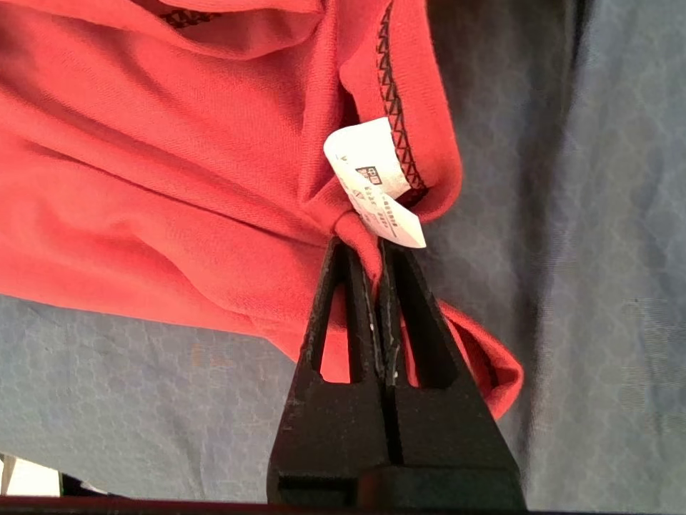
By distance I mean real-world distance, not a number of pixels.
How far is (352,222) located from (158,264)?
6.8cm

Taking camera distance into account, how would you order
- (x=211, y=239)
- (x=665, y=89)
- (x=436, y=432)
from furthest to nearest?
(x=211, y=239) > (x=665, y=89) > (x=436, y=432)

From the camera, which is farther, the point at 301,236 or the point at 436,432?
the point at 301,236

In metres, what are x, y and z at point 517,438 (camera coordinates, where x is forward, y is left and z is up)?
(0.145, -0.054, -0.057)

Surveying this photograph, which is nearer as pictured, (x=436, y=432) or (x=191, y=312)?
(x=436, y=432)

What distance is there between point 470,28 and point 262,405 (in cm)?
13.2

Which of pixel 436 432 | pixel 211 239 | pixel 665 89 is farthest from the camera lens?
pixel 211 239

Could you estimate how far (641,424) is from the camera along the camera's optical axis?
0.439 ft

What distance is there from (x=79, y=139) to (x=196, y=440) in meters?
0.113

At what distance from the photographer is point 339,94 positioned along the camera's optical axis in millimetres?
115

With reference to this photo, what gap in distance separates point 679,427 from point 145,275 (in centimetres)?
16.4

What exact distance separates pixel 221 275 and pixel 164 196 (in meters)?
0.032

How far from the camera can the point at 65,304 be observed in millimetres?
161

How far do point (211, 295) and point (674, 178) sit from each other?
0.126 metres

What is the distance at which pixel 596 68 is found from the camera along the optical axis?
0.109m

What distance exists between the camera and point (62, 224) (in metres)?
0.150

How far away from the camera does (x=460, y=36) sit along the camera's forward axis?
0.118 metres

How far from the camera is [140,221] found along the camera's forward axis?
0.457 feet

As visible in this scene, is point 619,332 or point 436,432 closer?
point 436,432

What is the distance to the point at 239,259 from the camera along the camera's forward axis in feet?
0.447

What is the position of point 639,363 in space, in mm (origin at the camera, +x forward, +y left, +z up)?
(129, -82, -29)

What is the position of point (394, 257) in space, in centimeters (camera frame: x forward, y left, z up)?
(11.2, -1.2, 0.0)

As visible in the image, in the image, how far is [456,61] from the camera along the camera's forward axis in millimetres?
120
